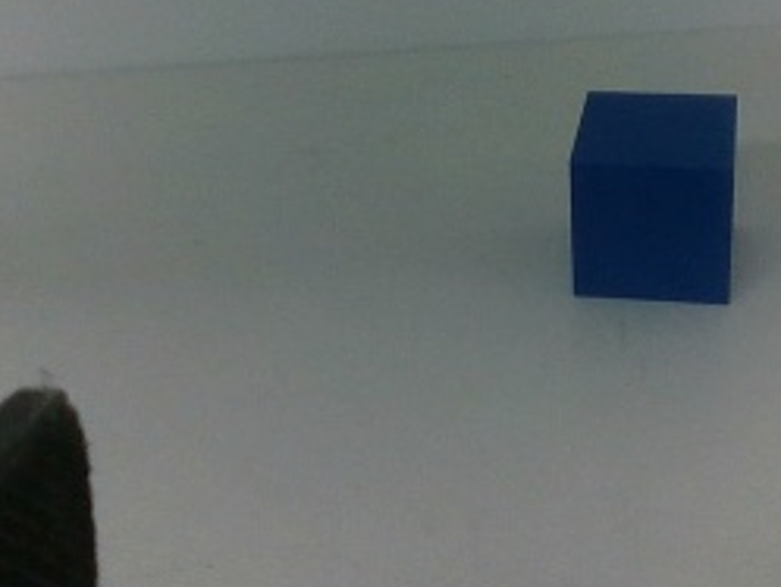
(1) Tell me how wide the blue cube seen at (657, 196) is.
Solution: About 50 mm
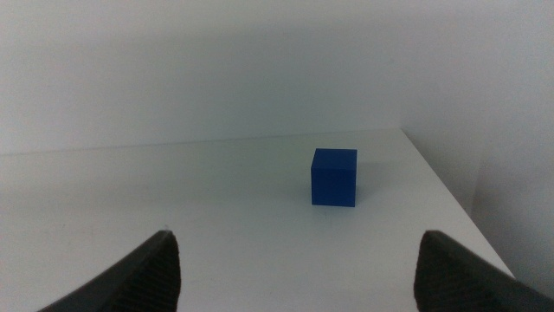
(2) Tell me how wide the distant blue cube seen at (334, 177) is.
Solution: About 50 mm
